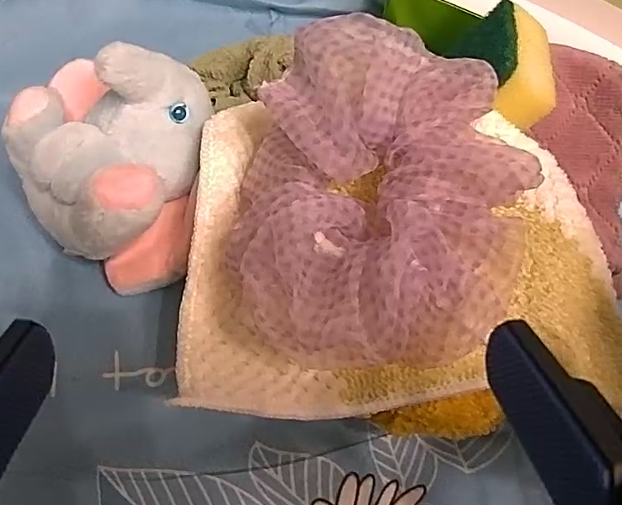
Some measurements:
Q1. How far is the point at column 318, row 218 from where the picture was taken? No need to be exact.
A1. Somewhere near 0.16 m.

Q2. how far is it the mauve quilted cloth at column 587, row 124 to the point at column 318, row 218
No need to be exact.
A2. That's roughly 0.17 m.

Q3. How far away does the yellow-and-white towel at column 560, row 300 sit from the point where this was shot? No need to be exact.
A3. It's 0.17 m away.

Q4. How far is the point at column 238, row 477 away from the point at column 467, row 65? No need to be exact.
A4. That's roughly 0.18 m.

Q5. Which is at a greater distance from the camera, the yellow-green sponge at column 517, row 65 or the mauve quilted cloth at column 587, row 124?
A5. The mauve quilted cloth is the farther one.

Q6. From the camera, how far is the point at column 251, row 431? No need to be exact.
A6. About 0.20 m from the camera.

